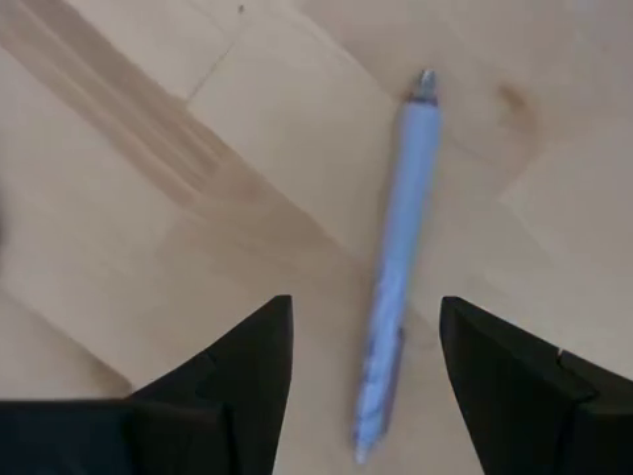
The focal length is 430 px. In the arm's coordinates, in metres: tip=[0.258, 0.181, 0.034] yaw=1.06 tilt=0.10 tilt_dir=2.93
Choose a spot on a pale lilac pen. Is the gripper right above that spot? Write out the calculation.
Pale lilac pen: at (394, 265)
Spot straight below the gripper: (357, 259)
Error right in the picture ≈ 0.013 m
Error up in the picture ≈ 0.000 m
Picture right, in the arm's axes = (cos(yaw), sin(yaw)) = (cos(1.06), sin(1.06)) = (0.489, 0.872)
Picture up, in the arm's axes = (-sin(yaw), cos(yaw)) = (-0.872, 0.489)
Move = error right × picture right + error up × picture up = 0.013 × (0.489, 0.872) + 0.000 × (-0.872, 0.489) = (0.006, 0.011) m
Goal = tip + move = (0.258, 0.181) + (0.006, 0.011) = (0.264, 0.192) m
Length of the move = √(0.006² + 0.011²) = 0.013 m
Lined up (within 0.02 m)? 0.013 < 0.02, so yes
